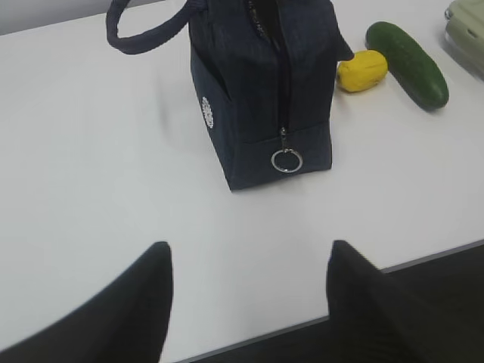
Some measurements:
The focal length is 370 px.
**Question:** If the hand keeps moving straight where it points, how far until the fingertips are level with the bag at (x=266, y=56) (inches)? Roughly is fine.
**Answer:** 9 in.

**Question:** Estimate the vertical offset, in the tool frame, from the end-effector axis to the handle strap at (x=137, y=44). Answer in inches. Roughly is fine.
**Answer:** 2 in up.

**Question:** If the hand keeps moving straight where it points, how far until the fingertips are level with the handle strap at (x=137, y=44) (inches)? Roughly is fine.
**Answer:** 10 in.

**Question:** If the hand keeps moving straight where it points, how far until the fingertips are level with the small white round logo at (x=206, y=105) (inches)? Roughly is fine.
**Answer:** 12 in.

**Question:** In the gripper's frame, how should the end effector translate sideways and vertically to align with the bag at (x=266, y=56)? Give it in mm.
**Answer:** 16 mm to the right; 49 mm up.

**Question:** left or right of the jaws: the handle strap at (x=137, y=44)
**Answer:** Left.

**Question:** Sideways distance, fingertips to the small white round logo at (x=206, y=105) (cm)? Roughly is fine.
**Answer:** 5 cm to the left.

